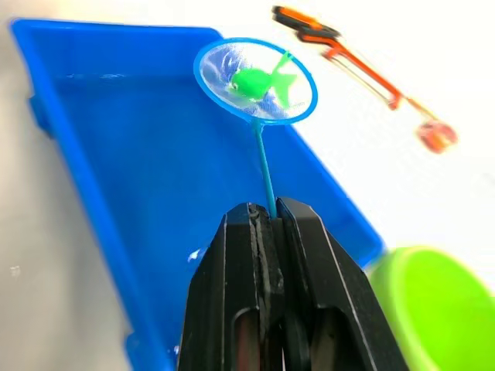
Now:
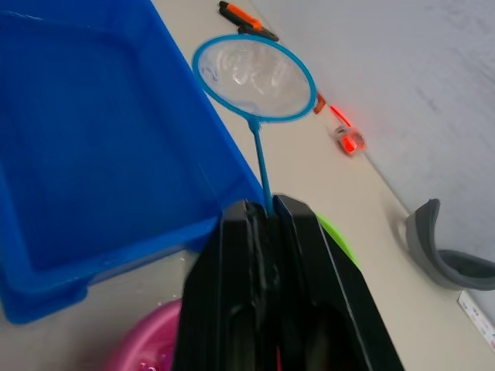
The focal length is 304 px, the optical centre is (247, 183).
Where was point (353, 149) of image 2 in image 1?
[443, 146]
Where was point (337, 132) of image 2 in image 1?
[422, 128]
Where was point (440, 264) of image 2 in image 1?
out of view
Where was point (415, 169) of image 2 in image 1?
out of view
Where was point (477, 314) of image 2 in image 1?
out of view
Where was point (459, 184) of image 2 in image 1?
out of view
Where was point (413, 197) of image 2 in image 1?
out of view
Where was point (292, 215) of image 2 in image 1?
on the gripper
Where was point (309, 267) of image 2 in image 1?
on the gripper
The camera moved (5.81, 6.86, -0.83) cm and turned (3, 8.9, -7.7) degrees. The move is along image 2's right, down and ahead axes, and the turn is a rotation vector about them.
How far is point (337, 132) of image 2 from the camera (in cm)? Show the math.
In image 1: (422, 128)
Lens distortion: small
With the camera's turn undone = (422, 128) rotated by (-3, -8.9, 7.7) degrees = (367, 167)
Disparity in y = 167 - 132 = 35 px
Pixels from centre = 167 - 183 = -16 px
Depth = (focal length · move down - pixels from centre · move ahead) / disparity = (304 · 6.86 - (-16) · (-0.83)) / 35 = (2085.44 - 13.28) / 35 = 2072.16 / 35 = 59.2 cm
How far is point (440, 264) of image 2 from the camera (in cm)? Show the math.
In image 1: out of view, so can't triangulate
Depth ≈ 47.0 cm
